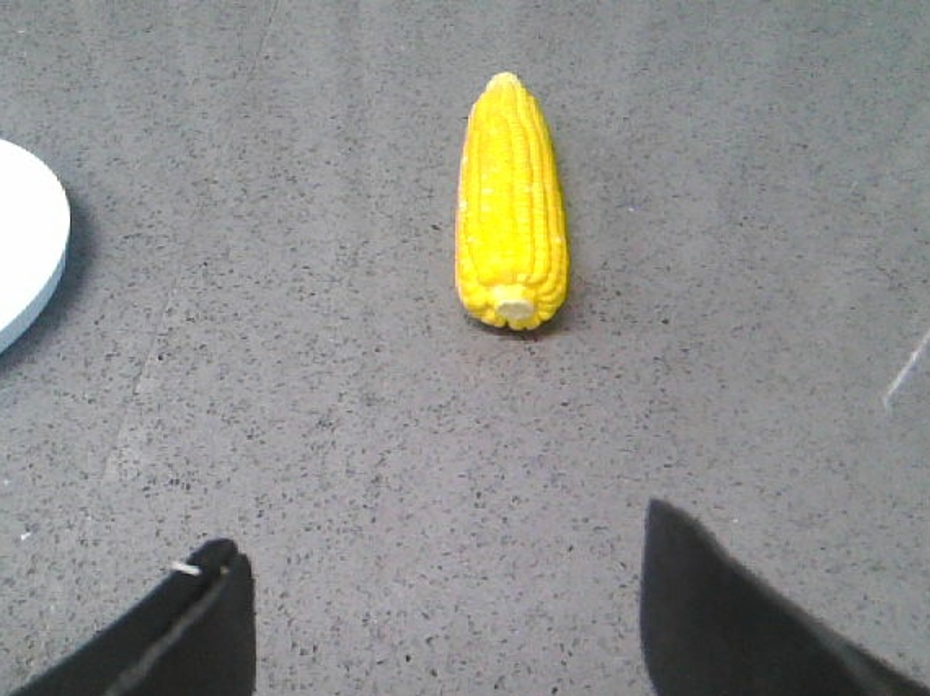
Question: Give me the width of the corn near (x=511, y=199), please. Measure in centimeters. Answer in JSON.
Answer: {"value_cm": 5.0}

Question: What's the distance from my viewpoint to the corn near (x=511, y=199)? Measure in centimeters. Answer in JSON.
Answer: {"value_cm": 36.7}

